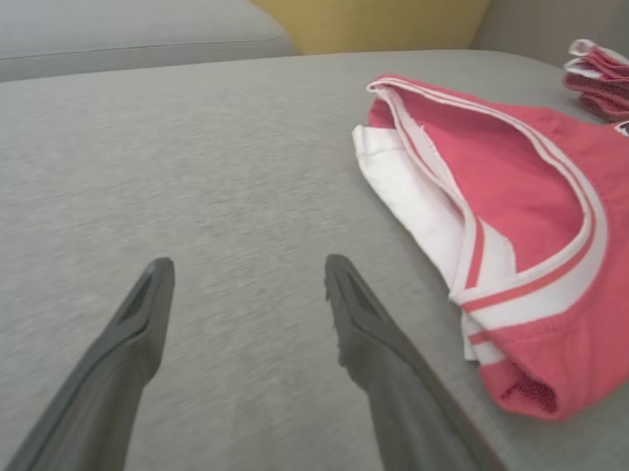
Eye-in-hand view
The picture puts the spot at pixel column 22, row 18 at a depth of 400 mm.
The nearer to the camera, of the spot at pixel column 297, row 1 and the spot at pixel column 448, row 315, is the spot at pixel column 448, row 315.
The z-distance from the camera to the spot at pixel column 272, row 235 is 179 mm.
Relative to the camera, the spot at pixel column 591, row 1 sits at a depth of 612 mm.
The spot at pixel column 81, row 294 sits 133 mm from the camera.
